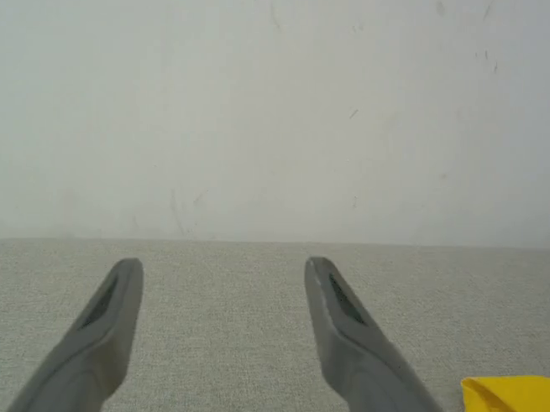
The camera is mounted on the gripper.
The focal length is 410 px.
Looking at the surface at 429,289 and the surface at 295,21, the one further back is the surface at 295,21.
Looking at the surface at 409,220 and the surface at 222,269, the one further back is the surface at 409,220.
Looking at the surface at 359,31 and the surface at 460,385, the one further back is the surface at 359,31.
From the lens, the surface at 314,58 is about 51.1 centimeters away.
Taking depth into account, the surface at 295,21 and the surface at 359,31 are 8.0 centimeters apart.
Going straight from the surface at 314,58 to the surface at 222,269 covers 28.8 centimeters.
